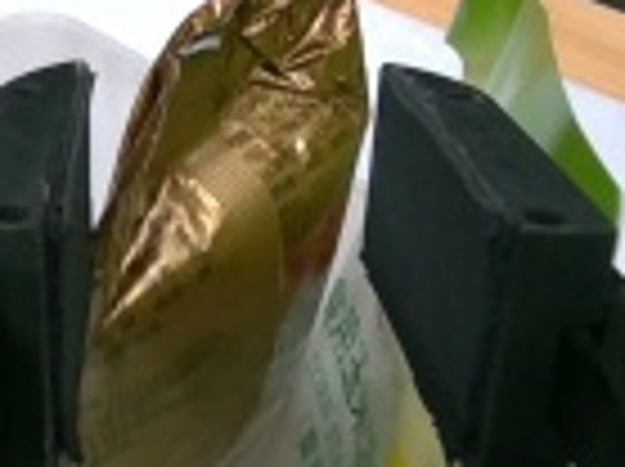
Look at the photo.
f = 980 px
Find the gold pouch and give the pixel. Write unknown for anything that's not in the picture.
column 218, row 226

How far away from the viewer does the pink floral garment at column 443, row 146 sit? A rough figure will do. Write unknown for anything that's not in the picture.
unknown

I'm wondering how far the spot at pixel column 523, row 294 is from the spot at pixel column 222, row 406. A rough figure will do.
I'd say 3 in.

